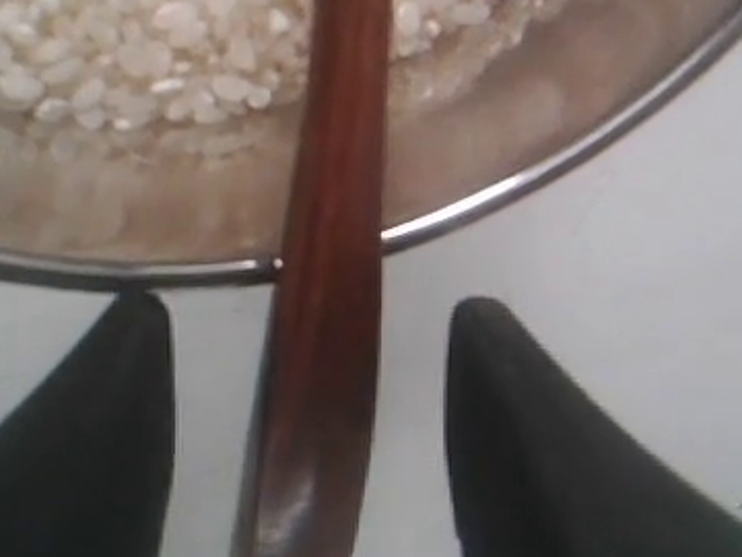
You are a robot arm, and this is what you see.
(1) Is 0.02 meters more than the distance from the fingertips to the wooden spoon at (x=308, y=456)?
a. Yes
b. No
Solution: a.
